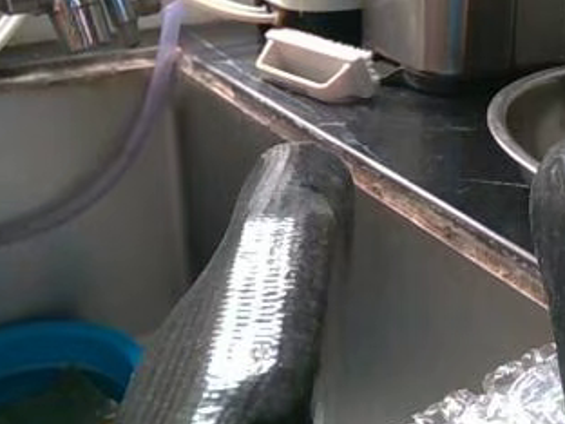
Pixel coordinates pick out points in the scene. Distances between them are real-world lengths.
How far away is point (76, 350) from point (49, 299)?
0.047 m

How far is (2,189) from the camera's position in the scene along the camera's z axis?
503mm

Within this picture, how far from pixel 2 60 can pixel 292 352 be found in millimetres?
464

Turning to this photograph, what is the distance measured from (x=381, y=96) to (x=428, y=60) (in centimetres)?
3.5

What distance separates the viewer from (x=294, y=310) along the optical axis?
0.212 ft

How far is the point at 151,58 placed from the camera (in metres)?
0.511

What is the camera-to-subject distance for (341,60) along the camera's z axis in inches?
15.33

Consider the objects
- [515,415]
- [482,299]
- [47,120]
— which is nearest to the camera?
[515,415]

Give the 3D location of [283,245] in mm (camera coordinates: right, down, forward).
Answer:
(0, 3, 71)

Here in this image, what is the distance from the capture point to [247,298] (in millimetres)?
66

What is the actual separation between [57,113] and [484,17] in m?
0.285

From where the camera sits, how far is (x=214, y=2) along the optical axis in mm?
502

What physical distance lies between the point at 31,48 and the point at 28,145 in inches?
2.50

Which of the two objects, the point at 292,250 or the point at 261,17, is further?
the point at 261,17

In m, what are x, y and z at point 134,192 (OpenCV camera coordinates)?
(-0.104, -0.015, 0.543)

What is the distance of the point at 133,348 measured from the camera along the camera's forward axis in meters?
0.505

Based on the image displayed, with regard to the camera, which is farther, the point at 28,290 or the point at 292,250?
the point at 28,290

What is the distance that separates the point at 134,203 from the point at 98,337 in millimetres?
95

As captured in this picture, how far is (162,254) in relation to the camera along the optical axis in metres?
0.572

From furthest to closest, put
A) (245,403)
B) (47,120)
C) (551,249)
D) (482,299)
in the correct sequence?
1. (47,120)
2. (482,299)
3. (551,249)
4. (245,403)

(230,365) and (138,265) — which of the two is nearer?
(230,365)

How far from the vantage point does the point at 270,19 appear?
0.500 meters

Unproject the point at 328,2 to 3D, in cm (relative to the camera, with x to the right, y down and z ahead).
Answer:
(3.0, -13.5, 46.1)
